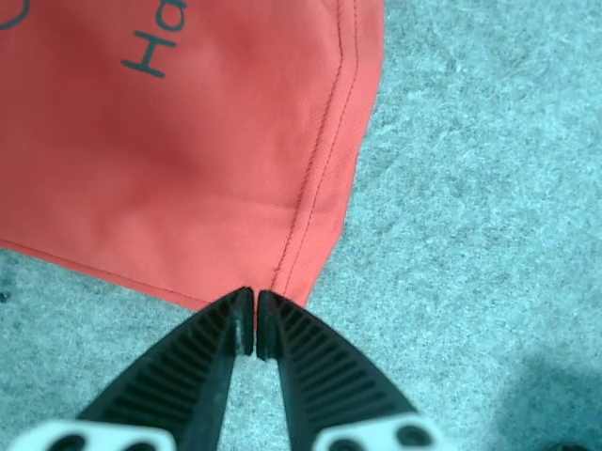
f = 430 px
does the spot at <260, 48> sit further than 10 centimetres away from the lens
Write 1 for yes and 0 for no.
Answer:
1
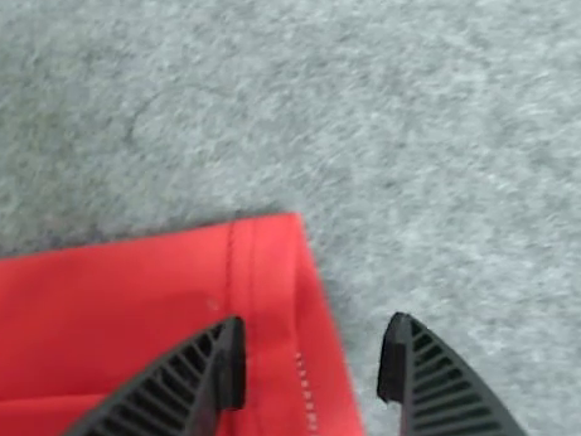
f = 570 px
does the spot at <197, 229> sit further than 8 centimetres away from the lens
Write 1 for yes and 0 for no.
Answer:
1
